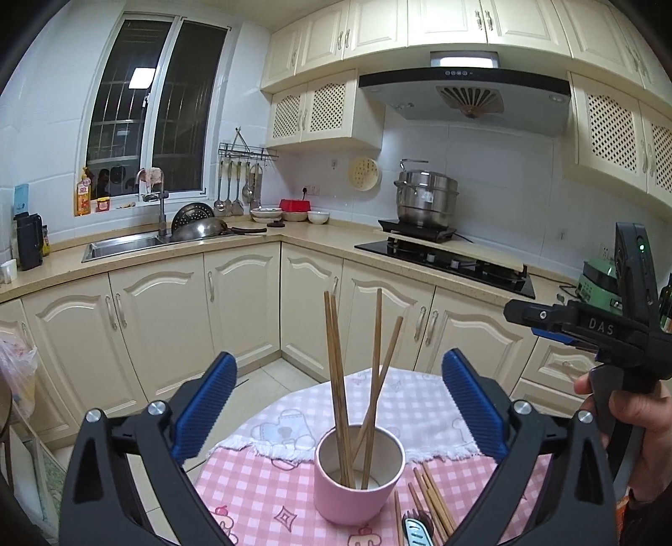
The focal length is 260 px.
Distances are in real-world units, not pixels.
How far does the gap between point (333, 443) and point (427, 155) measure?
145.6 cm

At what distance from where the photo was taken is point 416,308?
0.91 m

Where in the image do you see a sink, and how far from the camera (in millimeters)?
(122, 246), 856 millimeters

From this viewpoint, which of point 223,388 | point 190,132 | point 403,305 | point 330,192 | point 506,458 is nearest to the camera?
point 506,458

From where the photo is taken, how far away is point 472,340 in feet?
2.58

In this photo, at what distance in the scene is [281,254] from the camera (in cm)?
131.5

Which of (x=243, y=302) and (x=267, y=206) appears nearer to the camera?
(x=243, y=302)

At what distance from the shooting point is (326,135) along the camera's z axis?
128.5cm

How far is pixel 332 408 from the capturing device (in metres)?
0.37

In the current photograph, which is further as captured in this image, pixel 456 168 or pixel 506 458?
pixel 456 168

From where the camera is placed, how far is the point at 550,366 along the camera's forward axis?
24.05 inches

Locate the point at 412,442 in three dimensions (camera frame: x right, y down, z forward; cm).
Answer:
(10.5, 22.8, 30.5)

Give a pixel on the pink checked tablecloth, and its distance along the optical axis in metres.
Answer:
(261, 496), 0.210 metres

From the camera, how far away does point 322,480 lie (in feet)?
0.55

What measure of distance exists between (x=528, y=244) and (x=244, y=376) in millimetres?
1695

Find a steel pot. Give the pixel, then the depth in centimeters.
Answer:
[426, 198], 99.1 centimeters

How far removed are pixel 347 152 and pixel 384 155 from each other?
0.28 meters

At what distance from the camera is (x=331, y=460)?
21.2 centimetres

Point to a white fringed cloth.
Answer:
(403, 399)

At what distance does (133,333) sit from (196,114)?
4.438ft

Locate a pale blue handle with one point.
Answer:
[418,534]

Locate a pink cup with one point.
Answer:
(359, 479)

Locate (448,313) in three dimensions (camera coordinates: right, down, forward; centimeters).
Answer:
(37.8, 11.2, 82.9)
